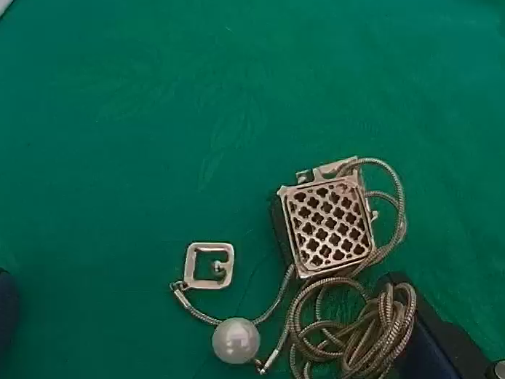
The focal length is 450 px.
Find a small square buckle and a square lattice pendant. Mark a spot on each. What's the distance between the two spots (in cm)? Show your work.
Small square buckle: pixel (210, 269), depth ≈ 11.3 cm
Square lattice pendant: pixel (323, 229), depth ≈ 10.8 cm
Gap across the image ≈ 3.0 cm
Depth gap = 11.3 - 10.8 = 0.5 cm
Total distance = sqrt(gap across the image^2 + depth gap^2) = sqrt(3.0^2 + 0.5^2) = 3.0 cm
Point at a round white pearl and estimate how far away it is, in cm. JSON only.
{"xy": [235, 340], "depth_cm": 9.7}
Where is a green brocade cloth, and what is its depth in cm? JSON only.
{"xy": [452, 77], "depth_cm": 15.8}
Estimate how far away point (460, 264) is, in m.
0.111
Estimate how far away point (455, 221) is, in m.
0.119
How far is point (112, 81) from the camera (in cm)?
15.5
